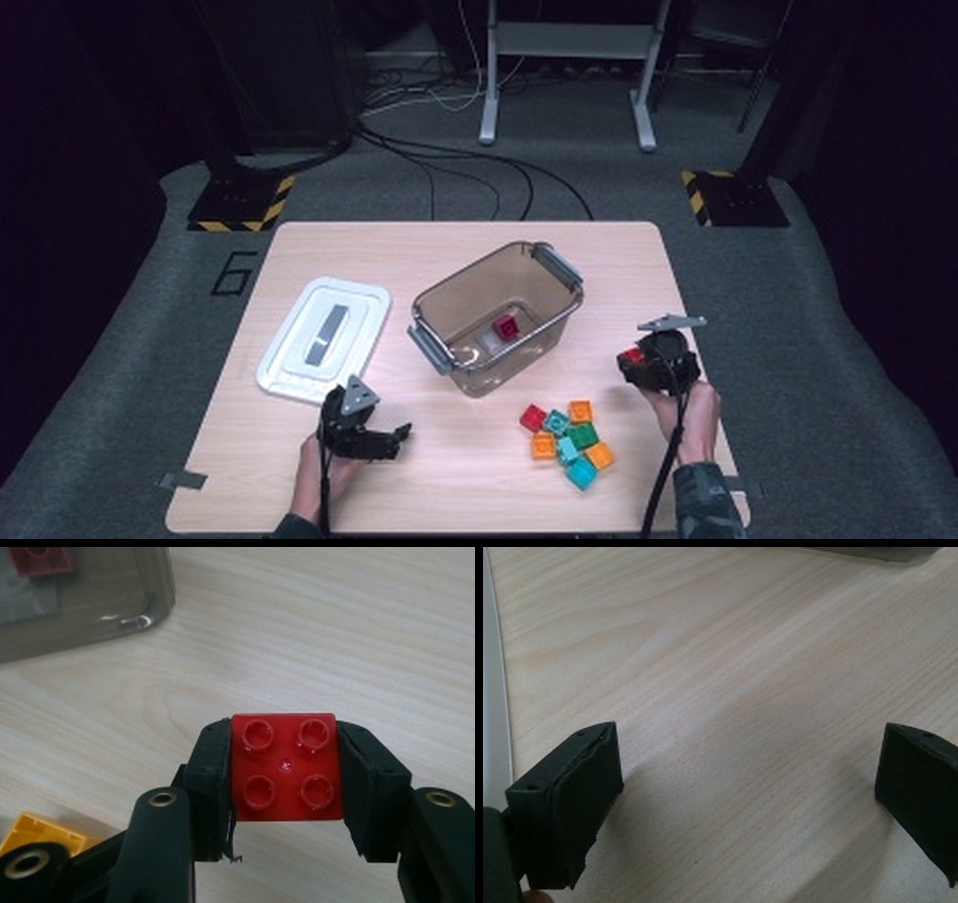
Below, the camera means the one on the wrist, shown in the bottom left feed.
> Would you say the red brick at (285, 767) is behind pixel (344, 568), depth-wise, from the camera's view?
No
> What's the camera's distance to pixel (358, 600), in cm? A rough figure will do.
21
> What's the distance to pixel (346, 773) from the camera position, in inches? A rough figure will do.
3
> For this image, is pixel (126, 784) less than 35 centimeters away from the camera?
Yes
